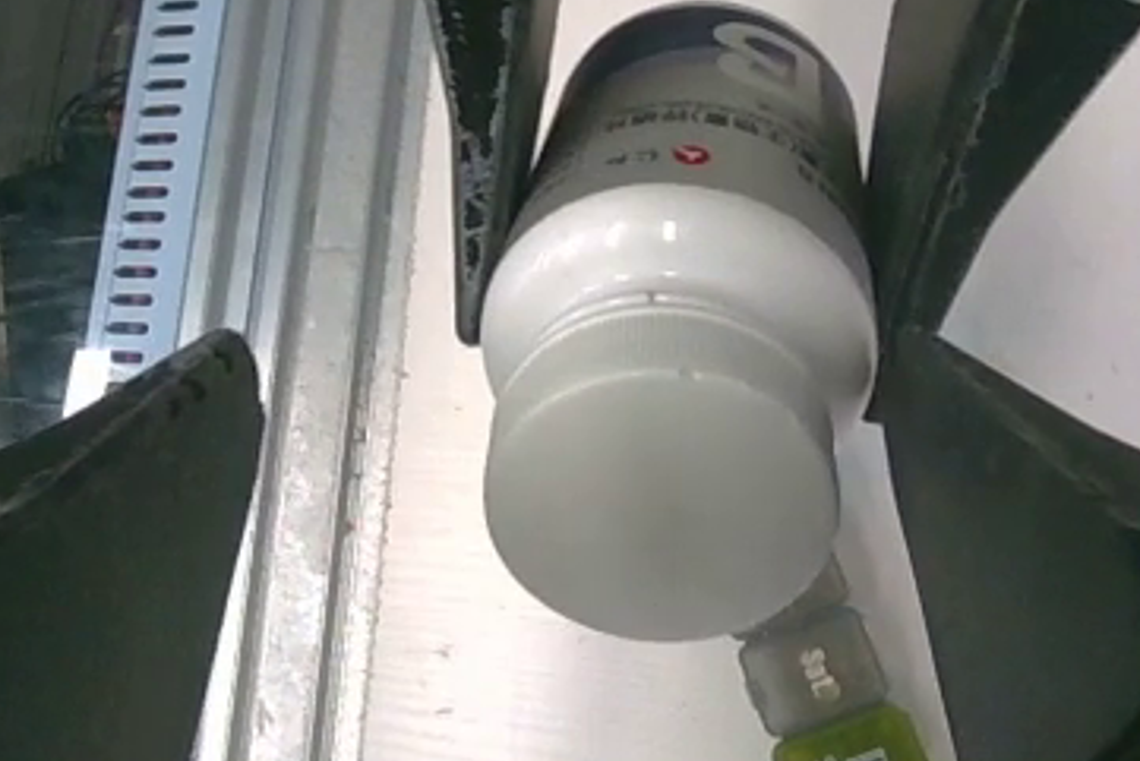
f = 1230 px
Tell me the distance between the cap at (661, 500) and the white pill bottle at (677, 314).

2.0 cm.

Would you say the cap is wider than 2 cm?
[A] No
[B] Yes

[B]

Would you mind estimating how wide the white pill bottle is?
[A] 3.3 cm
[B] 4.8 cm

[B]

